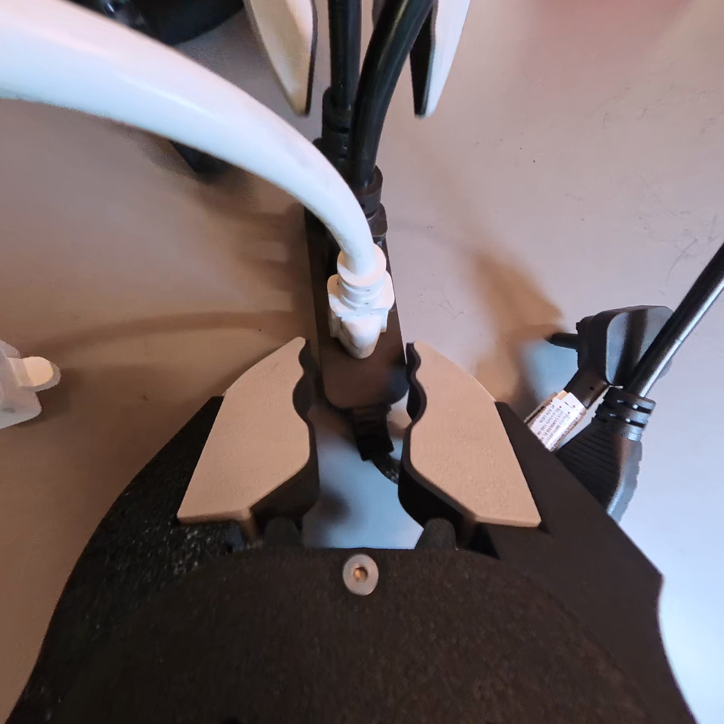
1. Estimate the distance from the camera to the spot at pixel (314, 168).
5.7 cm.
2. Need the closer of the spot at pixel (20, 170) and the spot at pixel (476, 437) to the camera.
The spot at pixel (476, 437).
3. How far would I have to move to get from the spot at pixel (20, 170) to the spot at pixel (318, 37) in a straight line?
19.6 cm.
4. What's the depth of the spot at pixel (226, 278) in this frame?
16.3 cm.
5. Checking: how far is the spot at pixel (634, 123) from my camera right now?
21.5 cm.
